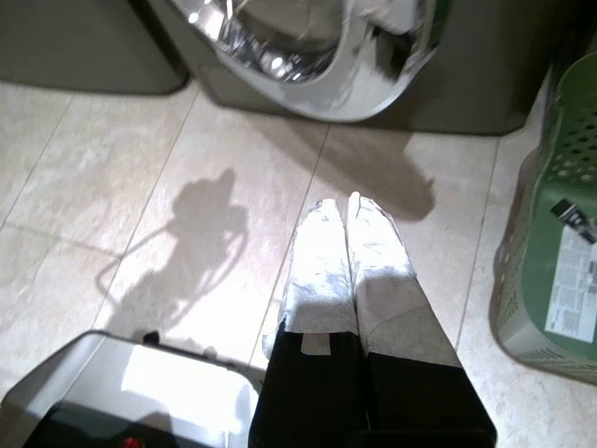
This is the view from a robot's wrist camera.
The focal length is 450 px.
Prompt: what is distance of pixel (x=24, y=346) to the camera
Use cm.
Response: Its depth is about 92.0 centimeters.

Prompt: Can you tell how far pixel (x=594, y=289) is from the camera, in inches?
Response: Estimated at 29.1 inches.

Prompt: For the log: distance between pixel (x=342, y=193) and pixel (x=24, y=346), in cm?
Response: 71.1 centimeters or so.

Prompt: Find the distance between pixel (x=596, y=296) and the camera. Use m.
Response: Depth: 0.735 meters.

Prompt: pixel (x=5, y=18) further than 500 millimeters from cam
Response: yes

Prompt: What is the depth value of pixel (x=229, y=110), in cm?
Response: Close to 104.0 centimeters.

